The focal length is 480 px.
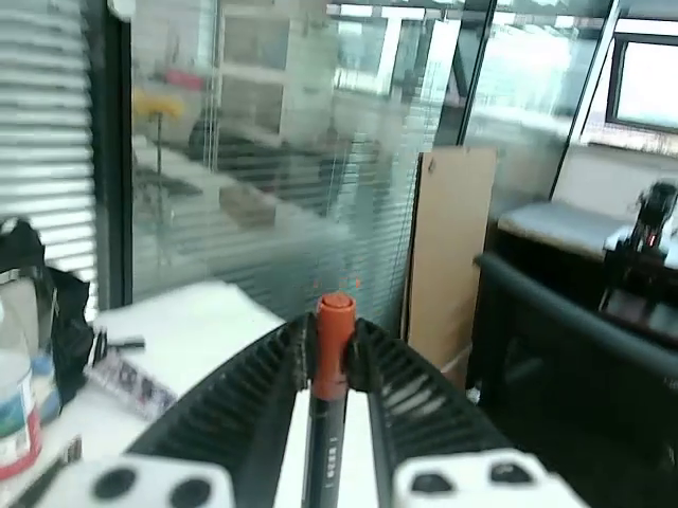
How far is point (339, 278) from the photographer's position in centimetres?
125.9

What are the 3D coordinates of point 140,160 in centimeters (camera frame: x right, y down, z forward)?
(-32.0, -14.4, 73.2)

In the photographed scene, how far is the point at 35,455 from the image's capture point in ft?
1.443

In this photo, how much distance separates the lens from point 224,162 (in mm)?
861

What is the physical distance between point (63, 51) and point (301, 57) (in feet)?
1.392

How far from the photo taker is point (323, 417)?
140mm

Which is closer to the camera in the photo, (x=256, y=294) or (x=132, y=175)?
(x=132, y=175)

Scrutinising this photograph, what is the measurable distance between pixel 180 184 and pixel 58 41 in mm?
270

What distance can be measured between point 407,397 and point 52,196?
0.697 metres

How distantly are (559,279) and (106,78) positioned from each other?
164.7cm

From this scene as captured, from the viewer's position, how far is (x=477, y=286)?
1718 mm

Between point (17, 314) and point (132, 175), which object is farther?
point (132, 175)

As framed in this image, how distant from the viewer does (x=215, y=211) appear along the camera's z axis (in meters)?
0.884

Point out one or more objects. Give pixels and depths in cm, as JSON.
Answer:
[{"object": "orange-capped pen", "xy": [336, 329], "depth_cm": 13.1}]

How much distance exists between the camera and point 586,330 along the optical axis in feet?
1.789

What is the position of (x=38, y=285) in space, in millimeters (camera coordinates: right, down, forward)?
(-305, 30, 469)

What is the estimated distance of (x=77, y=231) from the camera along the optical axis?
69.2 cm

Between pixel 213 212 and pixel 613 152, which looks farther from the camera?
pixel 613 152
